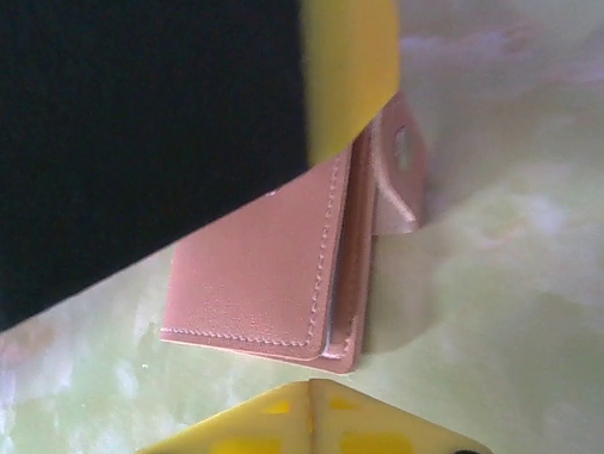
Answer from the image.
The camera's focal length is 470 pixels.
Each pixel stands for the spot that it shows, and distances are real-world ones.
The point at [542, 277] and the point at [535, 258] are 0.5 centimeters apart.
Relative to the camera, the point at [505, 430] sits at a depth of 11.2 centimeters.
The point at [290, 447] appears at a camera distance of 6.7 centimeters.
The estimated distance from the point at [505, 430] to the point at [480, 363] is 1.6 centimeters.
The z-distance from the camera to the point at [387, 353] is 13.3 centimeters.
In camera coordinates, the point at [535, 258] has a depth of 11.6 centimeters.
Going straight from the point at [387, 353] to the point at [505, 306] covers 3.5 centimeters.
